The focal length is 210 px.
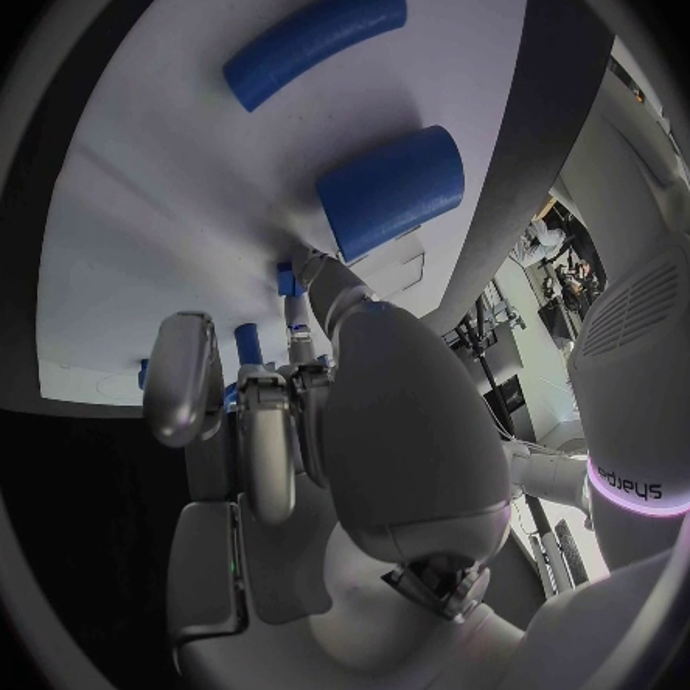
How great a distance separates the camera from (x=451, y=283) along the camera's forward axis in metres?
0.29

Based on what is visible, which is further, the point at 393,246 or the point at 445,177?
the point at 393,246

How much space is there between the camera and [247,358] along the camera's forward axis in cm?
12.2

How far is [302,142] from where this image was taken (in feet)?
0.22

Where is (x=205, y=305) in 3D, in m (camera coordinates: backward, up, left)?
(-0.095, 0.017, 0.074)

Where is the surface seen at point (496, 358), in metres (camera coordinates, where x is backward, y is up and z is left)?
(-1.374, -0.083, -1.184)

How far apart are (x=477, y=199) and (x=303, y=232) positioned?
14.2 centimetres

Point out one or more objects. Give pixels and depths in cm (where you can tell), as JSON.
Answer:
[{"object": "thick blue cylinder", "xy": [387, 190], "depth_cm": 7.1}, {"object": "thin blue rod", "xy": [311, 42]}]

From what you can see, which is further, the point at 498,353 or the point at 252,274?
the point at 498,353

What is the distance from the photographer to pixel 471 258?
242mm

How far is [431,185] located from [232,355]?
163 mm

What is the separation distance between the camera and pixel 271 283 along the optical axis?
0.413ft

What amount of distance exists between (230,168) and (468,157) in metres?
0.13

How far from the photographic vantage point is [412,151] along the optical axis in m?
0.07

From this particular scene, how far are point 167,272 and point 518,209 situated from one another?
30.5 centimetres

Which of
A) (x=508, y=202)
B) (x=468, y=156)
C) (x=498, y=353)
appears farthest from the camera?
(x=498, y=353)

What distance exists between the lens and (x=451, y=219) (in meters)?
0.14

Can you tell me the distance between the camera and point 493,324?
1.42 meters
